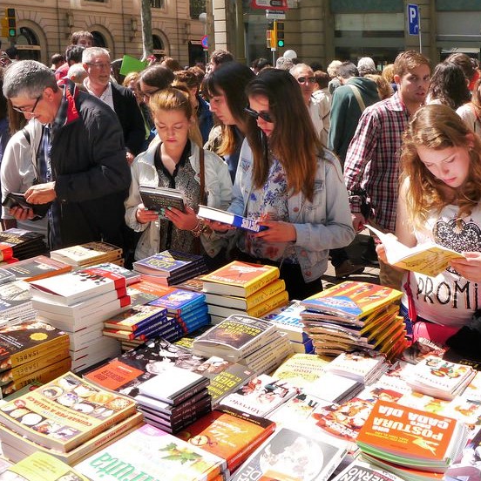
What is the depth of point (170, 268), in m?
3.207
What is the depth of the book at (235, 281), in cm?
277.1
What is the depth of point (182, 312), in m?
2.717
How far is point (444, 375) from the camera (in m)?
2.094
